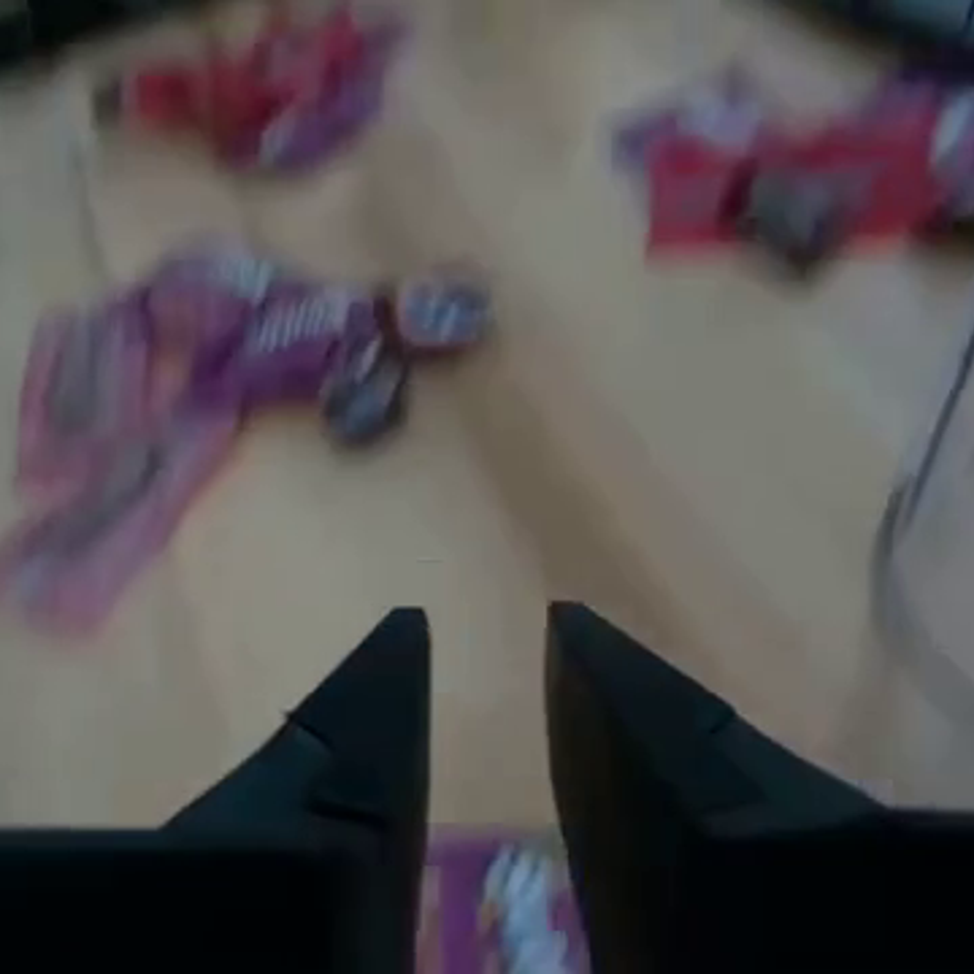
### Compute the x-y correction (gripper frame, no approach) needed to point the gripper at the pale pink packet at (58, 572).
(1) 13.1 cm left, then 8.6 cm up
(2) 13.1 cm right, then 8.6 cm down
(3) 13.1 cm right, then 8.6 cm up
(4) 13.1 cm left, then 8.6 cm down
(4) 13.1 cm left, then 8.6 cm down

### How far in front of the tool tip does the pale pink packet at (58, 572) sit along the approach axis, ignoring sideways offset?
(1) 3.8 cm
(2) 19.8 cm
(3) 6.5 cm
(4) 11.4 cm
(2) 19.8 cm

